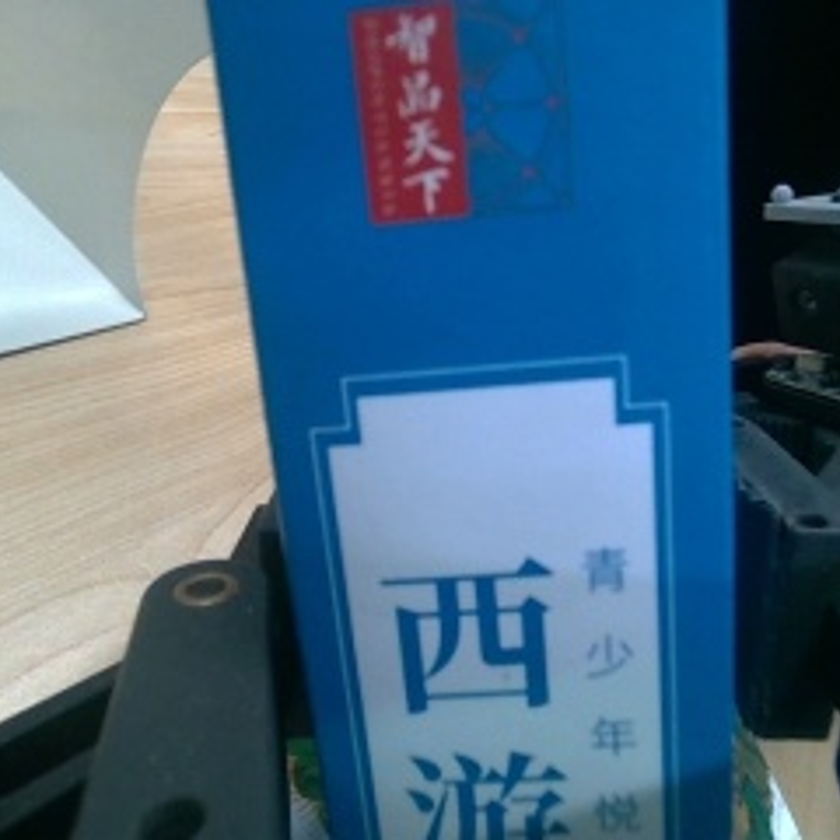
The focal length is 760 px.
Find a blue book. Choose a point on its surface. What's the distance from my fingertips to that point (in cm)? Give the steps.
Where the fingertips would meet: pixel (510, 470), depth ≈ 11.4 cm
Blue book: pixel (477, 141), depth ≈ 5.5 cm
Forward = object depth - fingertip depth = 5.5 - 11.4 = -5.9 cm
Right of the fingertips ≈ -0.7 cm
Down from the fingertips ≈ -2.8 cm
Total distance = √(forward² + right² + down²) = √((-5.9)² + (-0.7)² + (-2.8)²) = 6.6 cm
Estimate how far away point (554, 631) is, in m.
0.07
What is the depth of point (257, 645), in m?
0.07
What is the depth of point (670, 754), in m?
0.07
